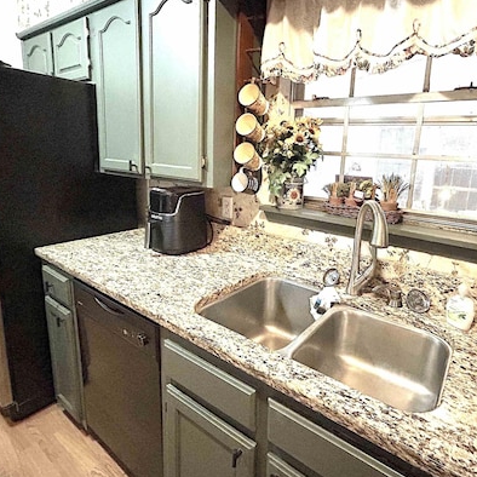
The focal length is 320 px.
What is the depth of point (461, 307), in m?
0.994
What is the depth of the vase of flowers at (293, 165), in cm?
142.1
